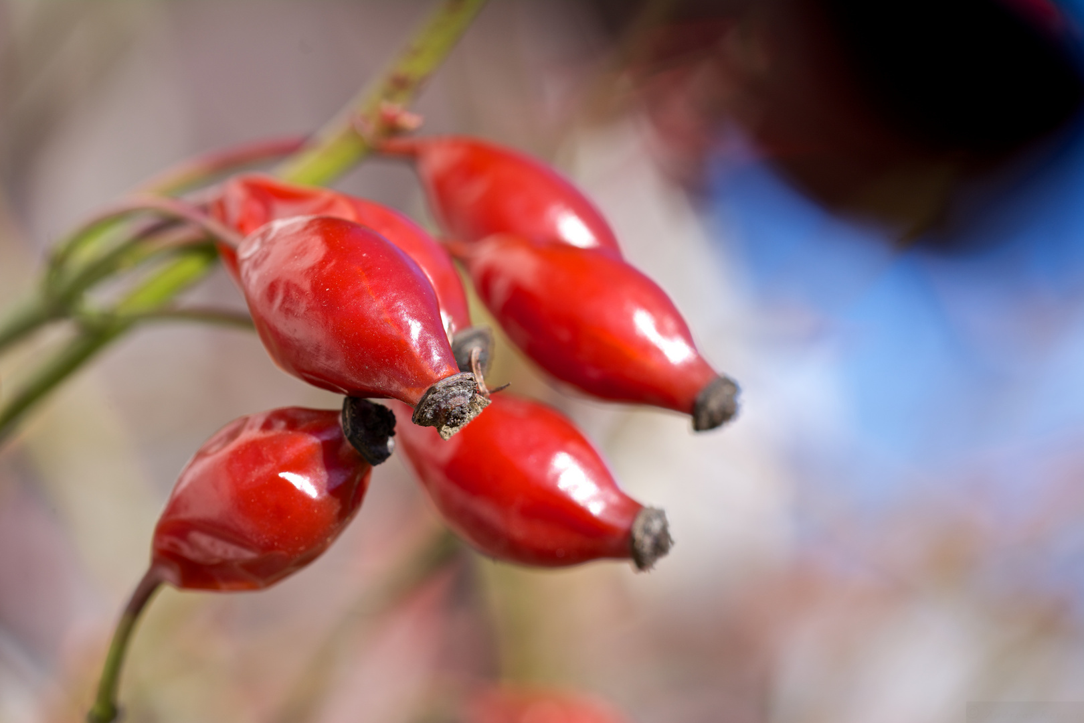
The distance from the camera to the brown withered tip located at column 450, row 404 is 69 mm.
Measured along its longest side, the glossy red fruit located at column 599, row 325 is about 22 mm.
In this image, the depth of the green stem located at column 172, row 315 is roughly 101 mm.
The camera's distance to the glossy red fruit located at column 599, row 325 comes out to 83 mm.
